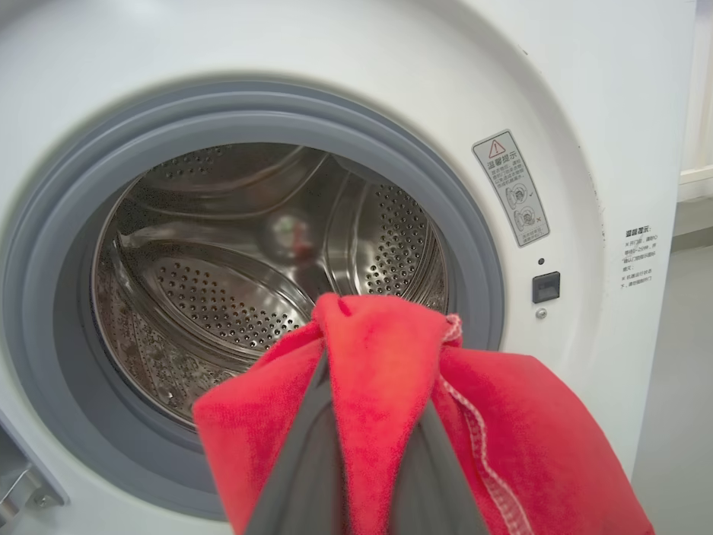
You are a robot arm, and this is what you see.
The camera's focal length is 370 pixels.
Looking at this photo, what's the depth of the surface at (240, 58)? Answer: 200 mm
Is the surface at (585, 156) less than 100 mm away from where the picture was taken? Answer: no
What's the as-the-crow-flies distance from the surface at (580, 152) to the surface at (346, 38)? Answer: 156 mm
What's the depth to the surface at (117, 147)? Answer: 206 mm
i need the depth for the surface at (402, 49) Answer: 208 mm
I'd like the distance from the camera to the surface at (346, 38). Answer: 203 mm
Compute the depth of the surface at (580, 152) in camera coordinates. Answer: 226 mm
